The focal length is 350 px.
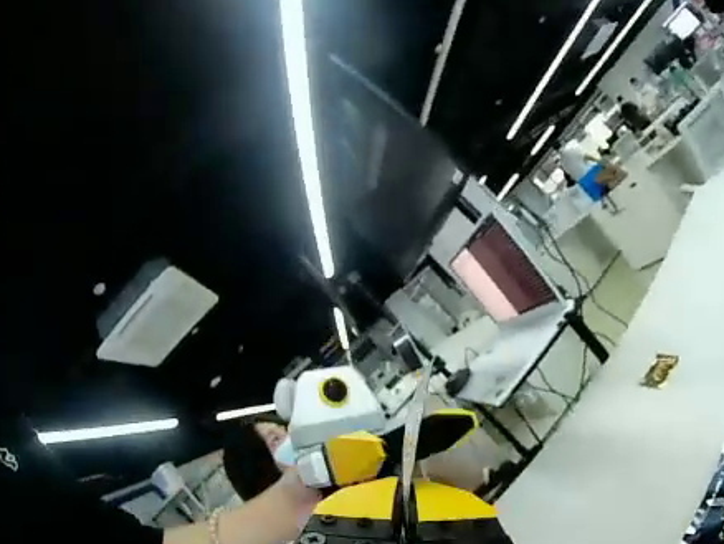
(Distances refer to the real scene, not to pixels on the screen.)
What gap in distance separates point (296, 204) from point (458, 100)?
7.506 feet

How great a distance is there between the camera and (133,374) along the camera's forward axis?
3221 millimetres

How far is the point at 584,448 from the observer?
38.9 cm

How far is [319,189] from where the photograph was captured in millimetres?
3037

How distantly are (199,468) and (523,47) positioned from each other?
307.11 inches

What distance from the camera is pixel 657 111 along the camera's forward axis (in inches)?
125.92

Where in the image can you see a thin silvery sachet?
(410,435)

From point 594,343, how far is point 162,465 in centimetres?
620.0

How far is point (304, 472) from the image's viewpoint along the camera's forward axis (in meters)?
0.19

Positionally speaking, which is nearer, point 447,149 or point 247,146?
point 447,149

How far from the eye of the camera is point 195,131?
2.04 m

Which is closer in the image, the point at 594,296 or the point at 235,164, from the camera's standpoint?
the point at 235,164

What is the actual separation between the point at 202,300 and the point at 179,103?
5.801ft

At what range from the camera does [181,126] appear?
6.292ft

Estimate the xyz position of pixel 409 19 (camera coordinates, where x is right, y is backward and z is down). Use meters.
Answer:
(0.317, -2.346, -2.142)

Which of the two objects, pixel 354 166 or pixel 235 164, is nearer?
pixel 354 166

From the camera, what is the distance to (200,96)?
73.16 inches

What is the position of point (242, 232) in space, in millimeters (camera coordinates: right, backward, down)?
(-1134, -3166, -394)
